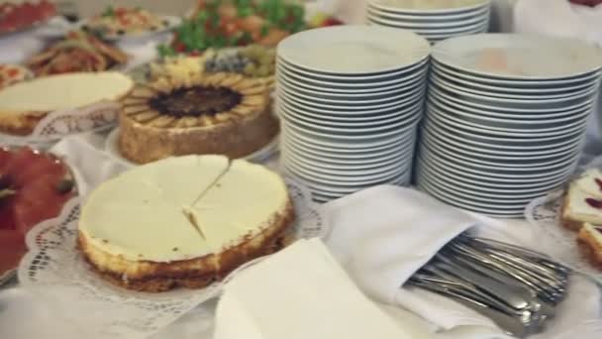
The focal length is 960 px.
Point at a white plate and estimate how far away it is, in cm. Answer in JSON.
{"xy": [253, 157], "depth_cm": 152.8}
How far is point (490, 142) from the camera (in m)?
1.297
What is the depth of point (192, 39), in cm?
204.4
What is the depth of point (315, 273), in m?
1.147
